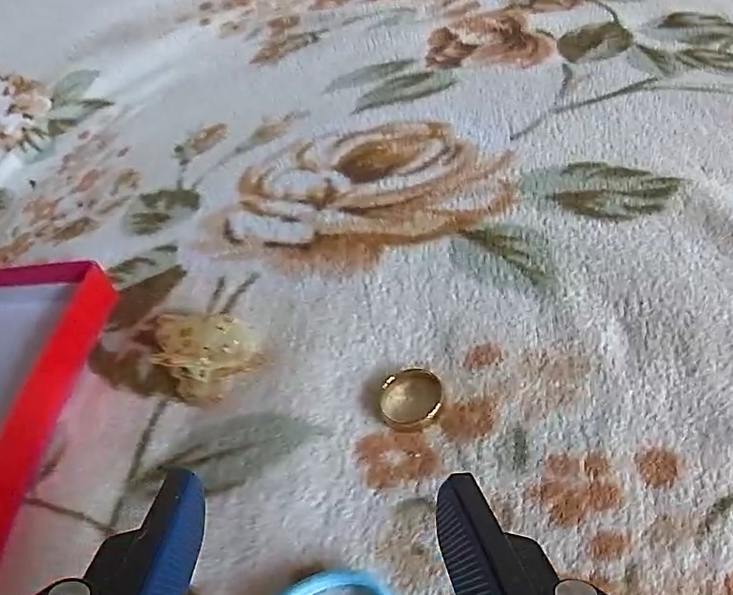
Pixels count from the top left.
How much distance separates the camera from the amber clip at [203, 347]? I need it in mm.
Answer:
Maybe 218 mm.
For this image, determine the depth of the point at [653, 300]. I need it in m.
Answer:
Depth: 0.191 m.
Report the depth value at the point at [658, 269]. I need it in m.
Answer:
It's roughly 0.199 m from the lens.
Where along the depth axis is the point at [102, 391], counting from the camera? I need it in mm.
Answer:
The camera is 249 mm from the point at [102, 391].
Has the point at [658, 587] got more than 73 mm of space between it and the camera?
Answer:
Yes
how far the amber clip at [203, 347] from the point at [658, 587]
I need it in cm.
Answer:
I get 17.9 cm.
